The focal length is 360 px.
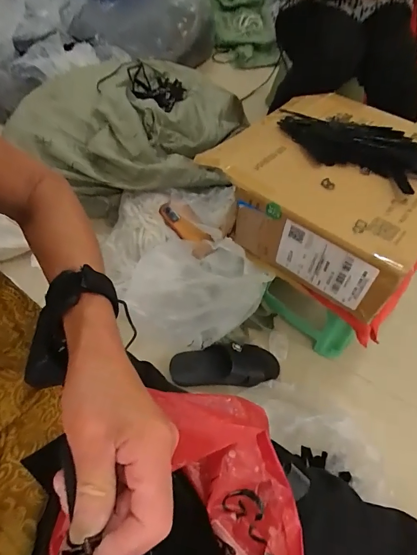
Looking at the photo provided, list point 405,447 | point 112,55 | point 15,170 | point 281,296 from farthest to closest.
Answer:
point 112,55 → point 281,296 → point 405,447 → point 15,170

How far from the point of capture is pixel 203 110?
988 mm

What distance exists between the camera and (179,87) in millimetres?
1115

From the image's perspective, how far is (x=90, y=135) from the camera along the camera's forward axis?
92.6 centimetres

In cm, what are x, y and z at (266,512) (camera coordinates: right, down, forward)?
(5.2, 21.1, 32.5)

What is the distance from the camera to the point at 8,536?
0.971 ft

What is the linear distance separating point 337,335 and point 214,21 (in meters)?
1.56

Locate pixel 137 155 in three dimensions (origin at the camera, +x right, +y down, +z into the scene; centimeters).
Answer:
(-17.5, -30.2, 89.2)

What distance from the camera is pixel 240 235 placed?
2.133 ft

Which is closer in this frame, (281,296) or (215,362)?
(215,362)

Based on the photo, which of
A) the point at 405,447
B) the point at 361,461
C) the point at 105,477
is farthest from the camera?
the point at 405,447

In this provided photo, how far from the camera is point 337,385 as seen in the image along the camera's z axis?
0.78 m

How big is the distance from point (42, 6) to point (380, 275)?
1.64 metres

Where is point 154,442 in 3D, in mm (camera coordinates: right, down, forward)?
(-28, 86, 188)

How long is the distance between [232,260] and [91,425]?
0.62 meters

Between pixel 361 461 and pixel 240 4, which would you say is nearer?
pixel 361 461

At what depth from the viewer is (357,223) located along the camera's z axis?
20.26 inches

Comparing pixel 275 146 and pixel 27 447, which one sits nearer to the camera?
pixel 27 447

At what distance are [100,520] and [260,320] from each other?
2.102 feet

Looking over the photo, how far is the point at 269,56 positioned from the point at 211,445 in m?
1.54

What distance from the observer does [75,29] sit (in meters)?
1.34

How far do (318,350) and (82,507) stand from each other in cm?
70.2

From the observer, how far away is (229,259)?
79.4cm
